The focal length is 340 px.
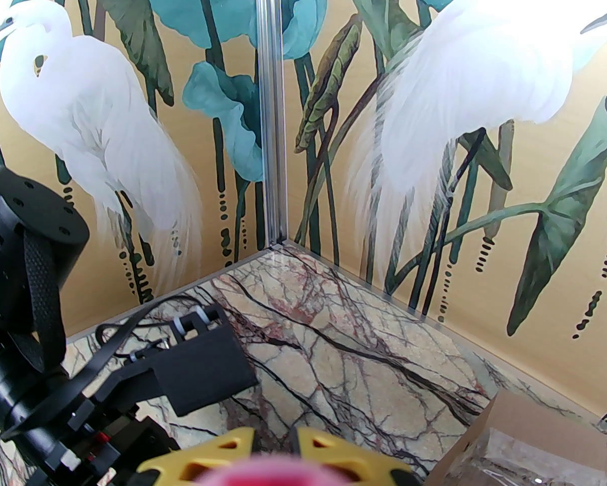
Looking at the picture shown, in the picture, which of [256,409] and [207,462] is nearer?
[207,462]

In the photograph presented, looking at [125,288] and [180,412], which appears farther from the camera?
[125,288]

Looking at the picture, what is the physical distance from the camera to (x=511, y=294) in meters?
0.401

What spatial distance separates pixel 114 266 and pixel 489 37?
2.216 feet

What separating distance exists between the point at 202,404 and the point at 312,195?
548 millimetres

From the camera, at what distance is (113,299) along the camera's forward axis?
546 mm

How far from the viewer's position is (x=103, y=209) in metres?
0.480

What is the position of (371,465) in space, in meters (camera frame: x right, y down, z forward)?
(0.018, 0.056, 0.070)

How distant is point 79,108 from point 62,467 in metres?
0.487

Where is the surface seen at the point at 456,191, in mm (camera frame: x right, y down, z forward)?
(210, -70, 425)

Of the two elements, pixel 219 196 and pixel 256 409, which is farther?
pixel 219 196

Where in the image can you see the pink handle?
[274, 479]

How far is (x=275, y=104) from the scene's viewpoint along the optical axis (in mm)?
609

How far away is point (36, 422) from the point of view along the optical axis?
9.8cm

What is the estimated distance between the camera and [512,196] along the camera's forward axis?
14.28 inches

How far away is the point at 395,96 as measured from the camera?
1.440 feet

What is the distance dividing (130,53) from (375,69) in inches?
14.87

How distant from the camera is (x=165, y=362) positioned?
129 mm
